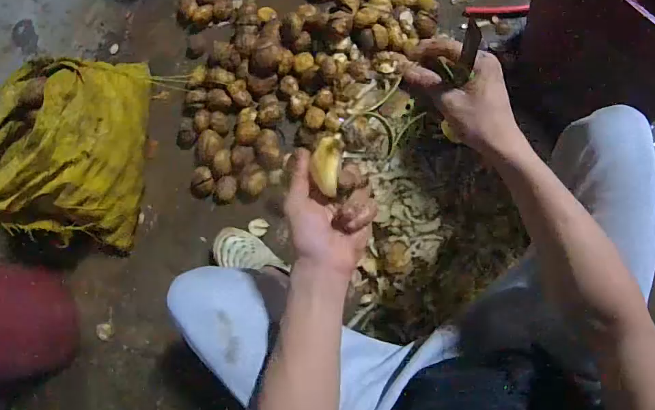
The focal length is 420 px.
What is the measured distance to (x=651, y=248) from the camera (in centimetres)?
38.0

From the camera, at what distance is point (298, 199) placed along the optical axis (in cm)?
41.0

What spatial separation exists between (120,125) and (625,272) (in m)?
1.01

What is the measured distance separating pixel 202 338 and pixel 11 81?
3.158 feet

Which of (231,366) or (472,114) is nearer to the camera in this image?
(472,114)

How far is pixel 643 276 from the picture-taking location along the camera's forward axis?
0.38 m

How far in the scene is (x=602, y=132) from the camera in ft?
1.26

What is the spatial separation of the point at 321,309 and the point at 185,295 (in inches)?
7.00

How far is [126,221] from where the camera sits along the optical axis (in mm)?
1013

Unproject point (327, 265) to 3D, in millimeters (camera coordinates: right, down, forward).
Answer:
(0, 61, 416)

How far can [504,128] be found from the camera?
0.36m

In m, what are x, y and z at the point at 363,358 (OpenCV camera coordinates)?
(0.049, 0.217, 0.559)

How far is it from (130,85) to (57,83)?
0.738 feet

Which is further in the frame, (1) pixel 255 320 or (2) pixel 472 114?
(1) pixel 255 320

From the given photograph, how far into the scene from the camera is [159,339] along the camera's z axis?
3.599ft

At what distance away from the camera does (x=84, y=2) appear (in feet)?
3.55

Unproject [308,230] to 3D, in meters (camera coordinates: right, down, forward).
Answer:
(-0.018, 0.025, 0.409)

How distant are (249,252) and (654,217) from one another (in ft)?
2.65

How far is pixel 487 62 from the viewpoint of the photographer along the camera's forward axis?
34.4 centimetres

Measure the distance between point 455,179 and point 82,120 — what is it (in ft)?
2.74
